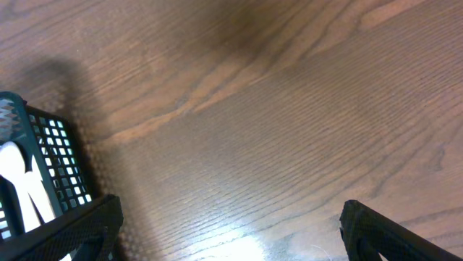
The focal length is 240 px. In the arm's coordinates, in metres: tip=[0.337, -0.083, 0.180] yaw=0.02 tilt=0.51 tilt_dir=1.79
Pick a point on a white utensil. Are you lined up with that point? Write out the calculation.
White utensil: pixel (11, 162)
Spot straight below the gripper: (247, 169)
Gap right in the image ≈ -0.302 m
Gap up in the image ≈ 0.006 m
Image right, in the arm's axes = (cos(yaw), sin(yaw)) = (cos(0.02), sin(0.02)) = (1.000, 0.020)
Image up, in the arm's axes = (-sin(yaw), cos(yaw)) = (-0.020, 1.000)
Move = gap right × image right + gap up × image up = -0.302 × (1.000, 0.020) + 0.006 × (-0.020, 1.000) = (-0.302, 0.000) m
Goal = tip + move = (0.337, -0.083) + (-0.302, 0.000) = (0.035, -0.083) m
Distance to move = √((-0.302)² + 0.000²) = 0.302 m
Lined up (within 0.02 m)? 0.302 ≥ 0.02, so no
